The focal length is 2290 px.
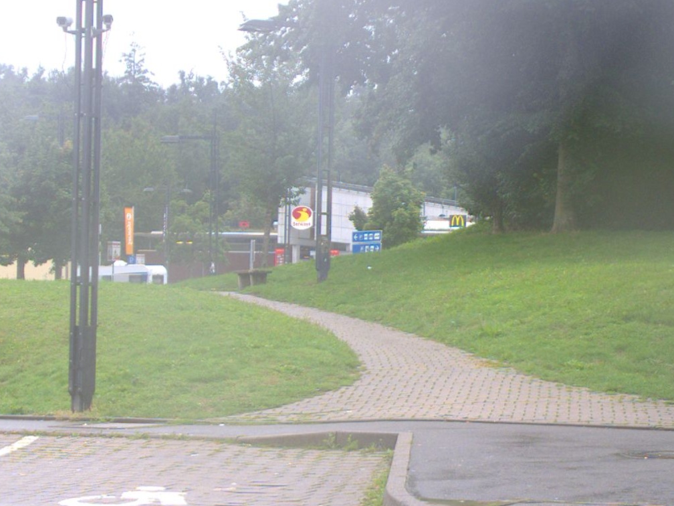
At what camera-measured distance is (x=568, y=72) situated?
48404 mm

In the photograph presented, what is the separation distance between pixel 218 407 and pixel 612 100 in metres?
23.9

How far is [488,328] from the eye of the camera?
32.0 m

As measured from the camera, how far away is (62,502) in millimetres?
15821

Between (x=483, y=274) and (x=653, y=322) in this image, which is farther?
(x=483, y=274)

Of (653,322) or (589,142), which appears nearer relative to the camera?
(653,322)

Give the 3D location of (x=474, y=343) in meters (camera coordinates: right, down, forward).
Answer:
(1.83, 1.20, 30.49)

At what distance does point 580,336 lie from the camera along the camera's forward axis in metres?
28.6

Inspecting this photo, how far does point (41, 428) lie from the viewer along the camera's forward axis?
68.7 feet

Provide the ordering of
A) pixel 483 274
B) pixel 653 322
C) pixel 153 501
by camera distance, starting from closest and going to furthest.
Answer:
pixel 153 501 < pixel 653 322 < pixel 483 274

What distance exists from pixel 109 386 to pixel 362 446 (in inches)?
193

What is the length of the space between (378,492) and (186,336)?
451 inches

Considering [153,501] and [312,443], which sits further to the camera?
[312,443]

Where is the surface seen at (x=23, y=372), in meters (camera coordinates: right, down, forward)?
(-3.64, 1.38, 26.52)

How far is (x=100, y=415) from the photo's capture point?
75.1 ft

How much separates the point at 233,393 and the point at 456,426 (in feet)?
14.9

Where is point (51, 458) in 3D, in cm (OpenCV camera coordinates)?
(-235, 168, 1880)

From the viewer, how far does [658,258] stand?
39.5 m

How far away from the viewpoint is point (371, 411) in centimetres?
2228

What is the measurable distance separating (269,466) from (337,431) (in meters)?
1.95

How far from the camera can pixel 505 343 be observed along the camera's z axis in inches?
1153

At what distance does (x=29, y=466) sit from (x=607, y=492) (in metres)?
5.60

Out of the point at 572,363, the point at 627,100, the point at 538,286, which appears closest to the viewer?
the point at 572,363
